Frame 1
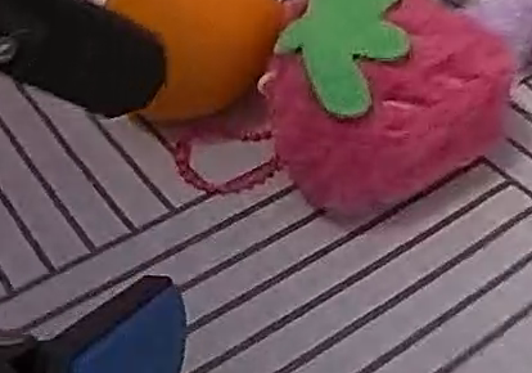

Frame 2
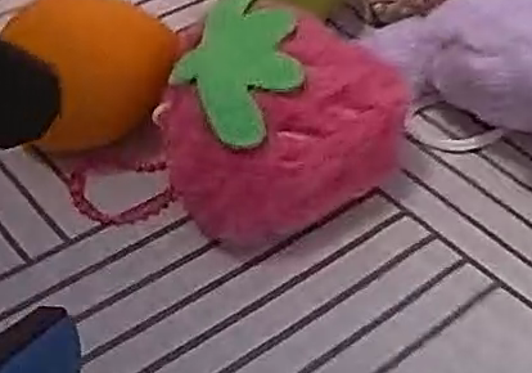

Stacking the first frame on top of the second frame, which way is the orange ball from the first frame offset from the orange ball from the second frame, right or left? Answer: right
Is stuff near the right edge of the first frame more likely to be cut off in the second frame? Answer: no
